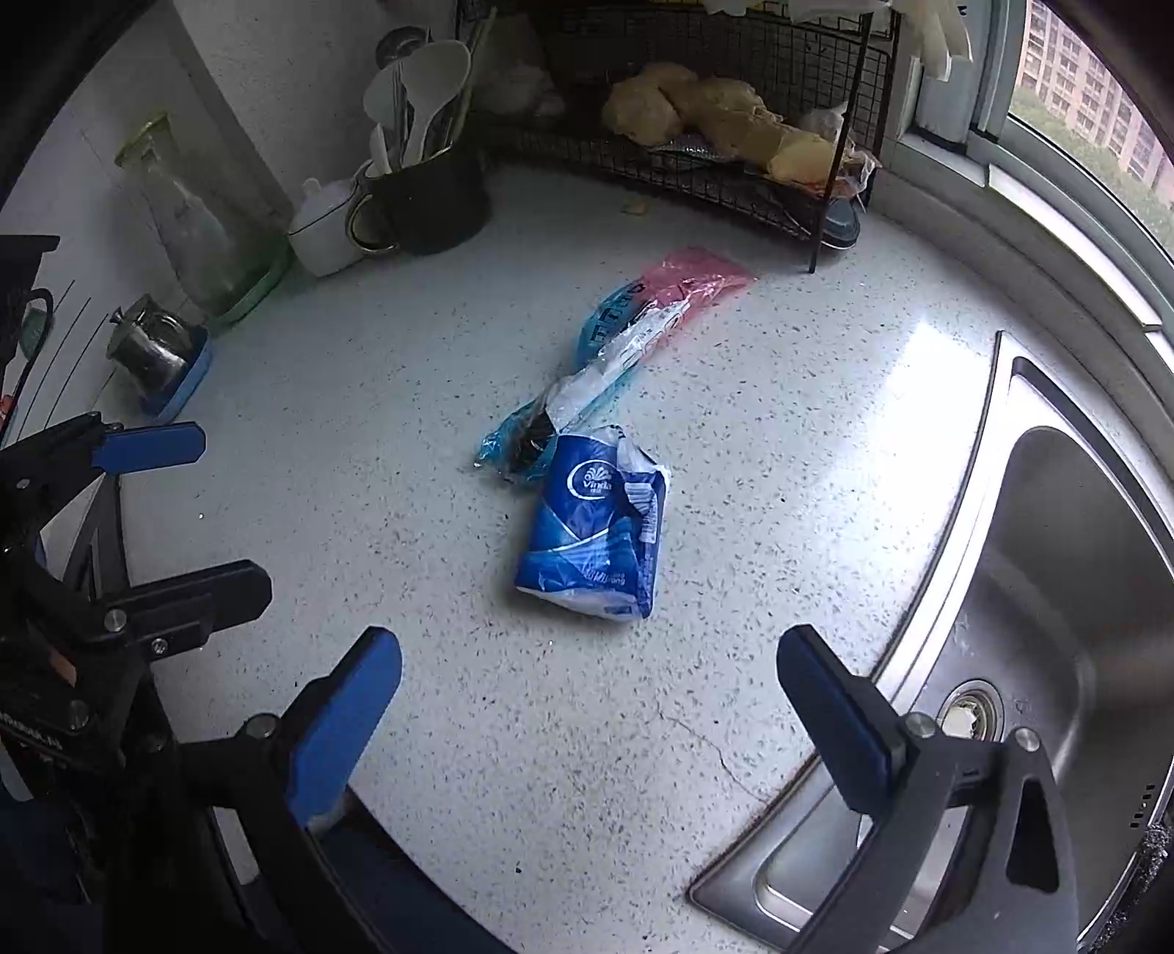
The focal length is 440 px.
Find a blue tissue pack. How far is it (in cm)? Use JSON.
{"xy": [588, 558], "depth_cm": 17.2}
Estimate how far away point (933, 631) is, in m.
0.154
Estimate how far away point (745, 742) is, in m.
0.154
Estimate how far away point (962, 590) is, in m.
0.158
